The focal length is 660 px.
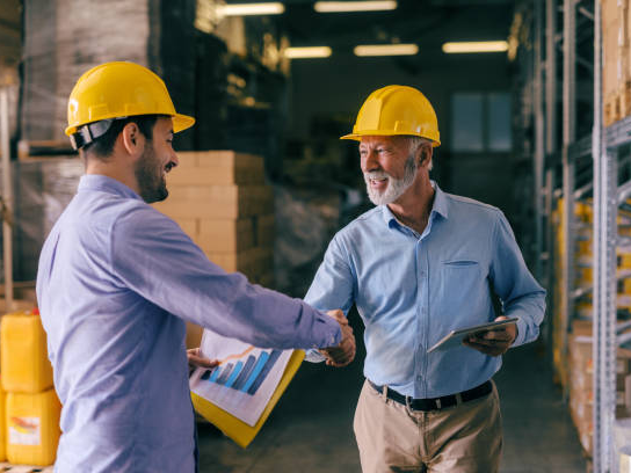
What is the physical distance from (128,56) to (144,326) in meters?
4.34

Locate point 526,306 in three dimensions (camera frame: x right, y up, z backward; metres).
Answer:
(0.81, -0.27, -2.59)

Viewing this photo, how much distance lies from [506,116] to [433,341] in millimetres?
17729

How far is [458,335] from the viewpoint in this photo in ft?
7.02

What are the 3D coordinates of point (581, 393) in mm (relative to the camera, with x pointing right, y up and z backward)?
(2075, -1226, -5221)

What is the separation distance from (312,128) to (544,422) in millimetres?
11538

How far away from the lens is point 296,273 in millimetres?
8208

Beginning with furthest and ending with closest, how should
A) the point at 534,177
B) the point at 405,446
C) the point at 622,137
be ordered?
the point at 534,177, the point at 622,137, the point at 405,446

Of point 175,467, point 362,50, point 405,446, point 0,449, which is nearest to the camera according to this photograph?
point 175,467

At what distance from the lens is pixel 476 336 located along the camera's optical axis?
7.32 ft

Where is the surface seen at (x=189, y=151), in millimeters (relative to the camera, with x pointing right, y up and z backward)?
(-1284, 870, -6760)

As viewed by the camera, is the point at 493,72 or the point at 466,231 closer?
the point at 466,231

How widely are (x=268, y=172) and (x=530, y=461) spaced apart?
5.62 m

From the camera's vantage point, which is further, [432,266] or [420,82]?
[420,82]

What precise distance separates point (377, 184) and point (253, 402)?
0.99 metres

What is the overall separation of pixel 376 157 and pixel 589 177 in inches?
326

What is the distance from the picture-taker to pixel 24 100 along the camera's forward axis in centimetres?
581

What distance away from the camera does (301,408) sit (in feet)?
21.0

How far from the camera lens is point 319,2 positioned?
38.9ft

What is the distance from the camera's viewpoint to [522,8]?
10.7 meters

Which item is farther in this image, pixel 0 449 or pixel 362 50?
pixel 362 50

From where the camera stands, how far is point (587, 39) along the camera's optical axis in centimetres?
826

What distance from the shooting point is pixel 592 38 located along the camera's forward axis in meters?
8.14
